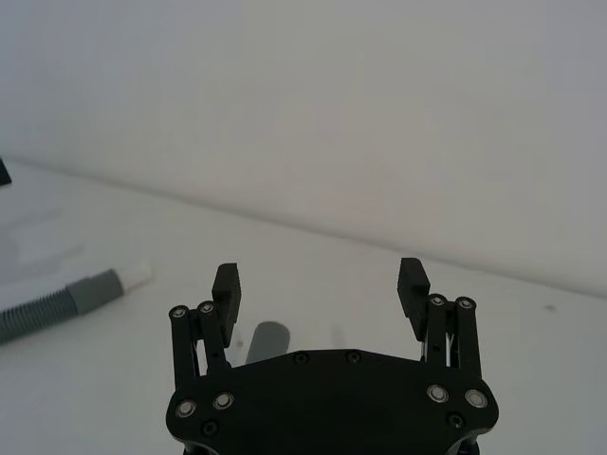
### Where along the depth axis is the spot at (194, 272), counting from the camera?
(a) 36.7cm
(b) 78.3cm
a

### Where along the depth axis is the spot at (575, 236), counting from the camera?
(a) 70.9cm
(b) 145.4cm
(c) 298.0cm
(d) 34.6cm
d

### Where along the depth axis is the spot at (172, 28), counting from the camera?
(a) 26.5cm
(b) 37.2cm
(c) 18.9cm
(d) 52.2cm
b

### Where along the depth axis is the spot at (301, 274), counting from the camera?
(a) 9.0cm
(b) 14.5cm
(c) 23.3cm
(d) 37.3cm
d

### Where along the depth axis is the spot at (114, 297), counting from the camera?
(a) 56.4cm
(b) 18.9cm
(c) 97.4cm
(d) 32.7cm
d

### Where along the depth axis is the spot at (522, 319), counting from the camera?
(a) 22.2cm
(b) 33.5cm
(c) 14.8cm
b

